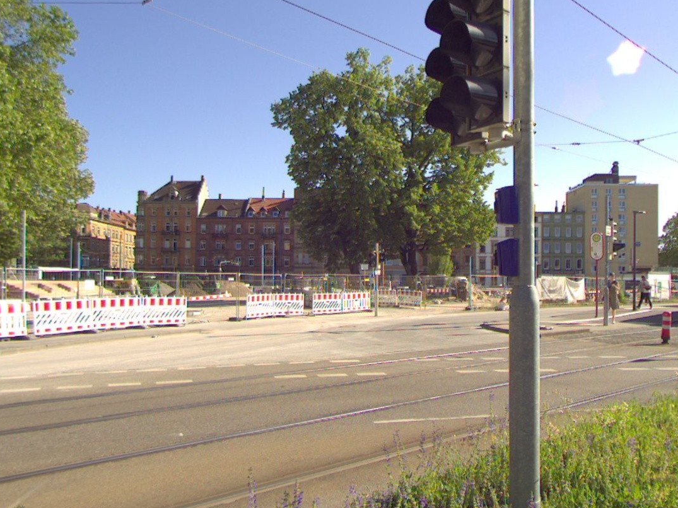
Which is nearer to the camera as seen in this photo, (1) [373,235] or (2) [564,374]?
(2) [564,374]

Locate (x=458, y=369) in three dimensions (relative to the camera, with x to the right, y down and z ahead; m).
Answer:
(1.98, 1.84, 10.29)

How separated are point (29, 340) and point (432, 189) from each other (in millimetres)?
39186

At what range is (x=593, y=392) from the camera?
8.22 metres

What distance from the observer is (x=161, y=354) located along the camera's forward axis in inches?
485

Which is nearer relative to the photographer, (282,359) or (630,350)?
(282,359)

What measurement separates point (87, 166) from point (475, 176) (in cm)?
3175

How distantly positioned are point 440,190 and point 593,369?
137 feet

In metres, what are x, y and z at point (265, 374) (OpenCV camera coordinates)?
(-1.13, 1.79, 9.57)

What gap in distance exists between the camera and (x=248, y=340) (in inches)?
603

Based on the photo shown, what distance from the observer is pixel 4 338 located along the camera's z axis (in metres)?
16.0

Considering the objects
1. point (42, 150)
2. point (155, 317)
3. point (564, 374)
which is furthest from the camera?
point (42, 150)

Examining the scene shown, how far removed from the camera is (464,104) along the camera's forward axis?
323cm

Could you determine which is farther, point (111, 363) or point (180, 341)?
point (180, 341)

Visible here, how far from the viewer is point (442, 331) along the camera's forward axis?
17885 millimetres

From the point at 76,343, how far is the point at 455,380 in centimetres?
1033

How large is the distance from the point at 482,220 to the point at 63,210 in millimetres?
34308

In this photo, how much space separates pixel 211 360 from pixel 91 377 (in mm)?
2430

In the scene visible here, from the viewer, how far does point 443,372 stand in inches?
385

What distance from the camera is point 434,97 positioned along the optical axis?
3.19 metres

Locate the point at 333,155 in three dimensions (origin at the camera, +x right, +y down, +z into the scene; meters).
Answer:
(-0.42, -7.78, 51.33)

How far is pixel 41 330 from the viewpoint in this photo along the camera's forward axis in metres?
18.9

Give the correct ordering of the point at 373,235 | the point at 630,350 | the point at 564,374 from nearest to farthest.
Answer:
the point at 564,374
the point at 630,350
the point at 373,235
